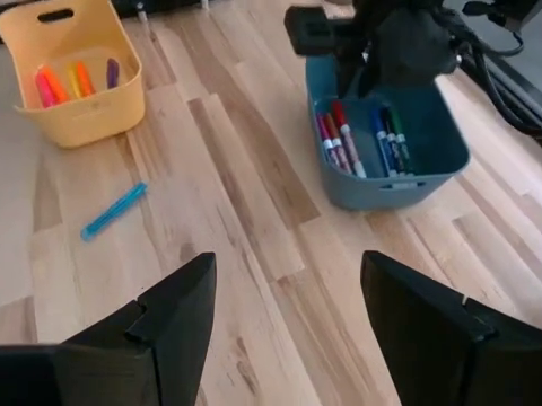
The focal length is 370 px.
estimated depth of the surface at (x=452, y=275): 389 millimetres
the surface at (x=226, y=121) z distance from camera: 485 millimetres
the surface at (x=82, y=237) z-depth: 384 millimetres
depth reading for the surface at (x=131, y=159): 445 millimetres
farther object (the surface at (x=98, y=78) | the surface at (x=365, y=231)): the surface at (x=98, y=78)
